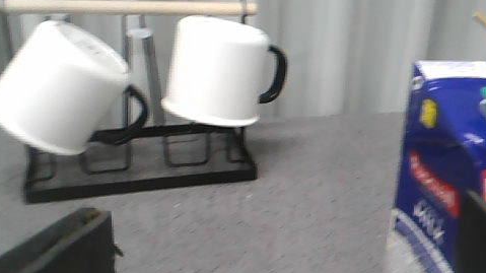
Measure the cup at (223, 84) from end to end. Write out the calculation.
Physical span ≈ 9.3 cm
Opposite edges: (216, 124), (236, 22)
Span in pixels = sqrt((236 - 216)^2 + (124 - 22)^2) = 104 px
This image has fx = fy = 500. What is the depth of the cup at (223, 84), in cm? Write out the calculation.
Depth = focal length * physical span / span in pixels = 500 * 9.3 / 104 = 44.7 cm
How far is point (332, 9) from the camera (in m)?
0.65
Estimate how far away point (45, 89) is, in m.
0.40
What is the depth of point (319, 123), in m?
0.69
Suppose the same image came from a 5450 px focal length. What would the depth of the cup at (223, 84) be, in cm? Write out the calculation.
Depth = focal length * physical span / span in pixels = 5450 * 9.3 / 104 = 487.4 cm
